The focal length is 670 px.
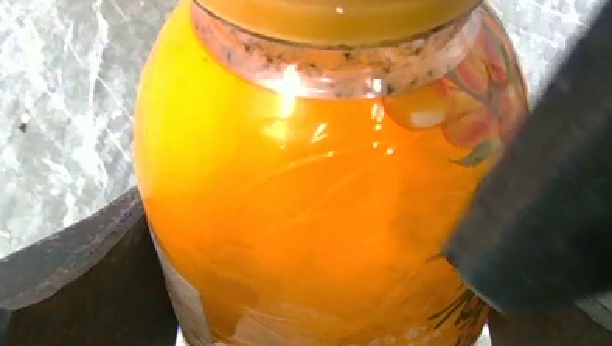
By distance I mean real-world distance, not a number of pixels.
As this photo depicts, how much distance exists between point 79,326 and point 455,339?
0.188 ft

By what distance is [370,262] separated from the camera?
3.47 inches

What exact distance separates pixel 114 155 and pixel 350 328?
312 millimetres

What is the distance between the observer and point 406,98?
79 mm

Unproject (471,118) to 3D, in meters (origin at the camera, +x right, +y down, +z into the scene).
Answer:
(0.021, -0.007, 0.084)

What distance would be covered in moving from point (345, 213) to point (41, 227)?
32.6 cm

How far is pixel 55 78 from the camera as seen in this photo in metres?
0.40

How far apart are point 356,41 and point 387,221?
0.03 metres

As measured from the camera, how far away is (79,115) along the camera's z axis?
0.39 metres

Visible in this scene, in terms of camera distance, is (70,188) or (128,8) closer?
(70,188)

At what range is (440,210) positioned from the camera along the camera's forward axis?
86 mm

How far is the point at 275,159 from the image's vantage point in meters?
0.08

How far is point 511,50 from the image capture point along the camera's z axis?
9.3 centimetres

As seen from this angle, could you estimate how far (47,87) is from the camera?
39.6 cm

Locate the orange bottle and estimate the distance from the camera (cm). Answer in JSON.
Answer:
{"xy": [319, 242], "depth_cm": 8.6}

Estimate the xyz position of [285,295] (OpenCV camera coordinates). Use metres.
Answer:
(-0.003, 0.016, 0.093)

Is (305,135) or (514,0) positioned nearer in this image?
(305,135)

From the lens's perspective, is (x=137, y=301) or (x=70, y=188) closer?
(x=137, y=301)
